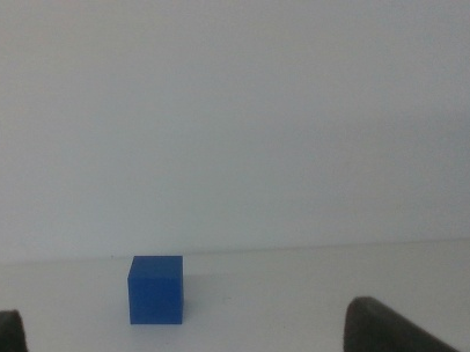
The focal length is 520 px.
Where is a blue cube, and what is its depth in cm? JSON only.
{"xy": [156, 288], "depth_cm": 50.1}
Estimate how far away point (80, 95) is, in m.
0.602
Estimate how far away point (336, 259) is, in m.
0.643
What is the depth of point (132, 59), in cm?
59.1
